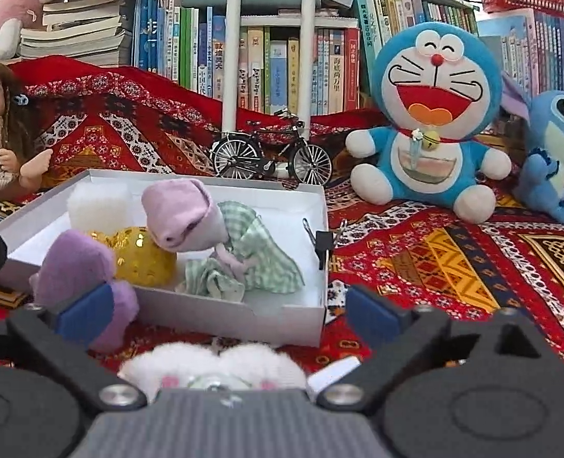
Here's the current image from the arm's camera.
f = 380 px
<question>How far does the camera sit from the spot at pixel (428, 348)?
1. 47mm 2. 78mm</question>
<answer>2. 78mm</answer>
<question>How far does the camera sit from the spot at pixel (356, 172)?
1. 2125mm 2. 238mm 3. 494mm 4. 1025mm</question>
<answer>3. 494mm</answer>
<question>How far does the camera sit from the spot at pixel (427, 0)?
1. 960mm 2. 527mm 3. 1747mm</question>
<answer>2. 527mm</answer>
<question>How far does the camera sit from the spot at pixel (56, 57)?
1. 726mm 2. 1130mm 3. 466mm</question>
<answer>3. 466mm</answer>
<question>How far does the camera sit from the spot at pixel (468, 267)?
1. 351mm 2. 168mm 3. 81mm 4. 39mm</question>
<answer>1. 351mm</answer>
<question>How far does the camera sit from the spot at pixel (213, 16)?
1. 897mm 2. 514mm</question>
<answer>2. 514mm</answer>
